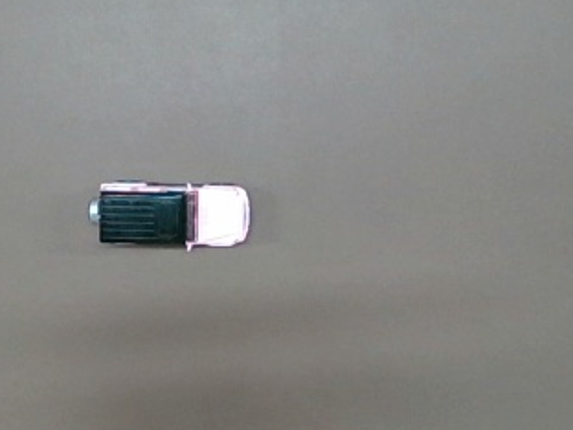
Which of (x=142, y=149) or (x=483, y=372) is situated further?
(x=483, y=372)

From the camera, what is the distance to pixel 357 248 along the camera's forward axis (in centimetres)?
63.0

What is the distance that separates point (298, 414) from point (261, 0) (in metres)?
0.363

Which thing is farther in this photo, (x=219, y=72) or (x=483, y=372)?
(x=483, y=372)

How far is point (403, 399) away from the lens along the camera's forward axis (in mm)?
649

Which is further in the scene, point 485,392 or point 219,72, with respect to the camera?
point 485,392

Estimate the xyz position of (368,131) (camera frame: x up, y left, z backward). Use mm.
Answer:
(71, -68, -619)

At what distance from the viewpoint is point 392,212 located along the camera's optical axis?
24.75 inches

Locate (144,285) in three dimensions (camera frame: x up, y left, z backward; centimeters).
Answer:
(-6.3, 12.6, -62.1)

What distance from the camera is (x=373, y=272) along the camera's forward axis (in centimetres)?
63.4

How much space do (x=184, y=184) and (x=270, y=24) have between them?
153 mm

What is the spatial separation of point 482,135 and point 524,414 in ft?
0.834

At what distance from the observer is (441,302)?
64.1 centimetres

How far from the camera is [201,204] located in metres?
0.588

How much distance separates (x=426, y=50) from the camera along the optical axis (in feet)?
2.016

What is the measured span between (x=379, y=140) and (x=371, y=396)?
8.96 inches

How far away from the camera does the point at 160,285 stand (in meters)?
0.622

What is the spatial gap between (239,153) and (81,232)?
15.5 cm

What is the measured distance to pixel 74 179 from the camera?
60.6 centimetres

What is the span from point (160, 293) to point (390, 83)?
0.880ft

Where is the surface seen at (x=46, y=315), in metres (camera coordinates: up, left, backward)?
(-0.089, 0.214, -0.617)
